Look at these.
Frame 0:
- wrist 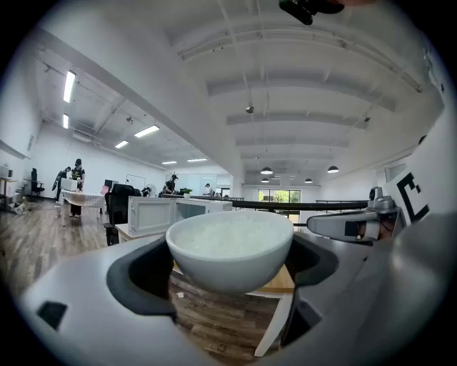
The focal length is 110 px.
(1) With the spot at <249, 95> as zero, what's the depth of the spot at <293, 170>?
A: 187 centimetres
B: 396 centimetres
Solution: B: 396 centimetres
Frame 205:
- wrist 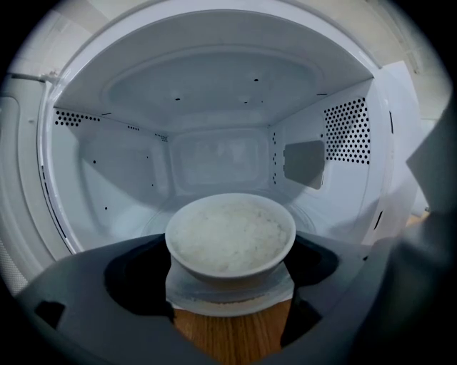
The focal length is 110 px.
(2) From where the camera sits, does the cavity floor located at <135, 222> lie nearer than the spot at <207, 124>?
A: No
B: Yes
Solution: B: Yes
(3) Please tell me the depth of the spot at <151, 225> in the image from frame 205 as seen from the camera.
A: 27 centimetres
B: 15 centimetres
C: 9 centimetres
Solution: B: 15 centimetres
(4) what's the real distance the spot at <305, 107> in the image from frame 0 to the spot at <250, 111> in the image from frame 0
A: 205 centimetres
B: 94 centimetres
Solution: A: 205 centimetres
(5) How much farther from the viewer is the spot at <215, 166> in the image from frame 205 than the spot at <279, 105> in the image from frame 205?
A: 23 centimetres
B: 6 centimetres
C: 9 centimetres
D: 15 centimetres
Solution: D: 15 centimetres
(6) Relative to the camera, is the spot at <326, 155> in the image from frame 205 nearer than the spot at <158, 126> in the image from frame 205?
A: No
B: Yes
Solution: B: Yes
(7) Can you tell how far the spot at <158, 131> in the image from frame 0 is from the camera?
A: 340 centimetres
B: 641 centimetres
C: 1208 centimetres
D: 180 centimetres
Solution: A: 340 centimetres
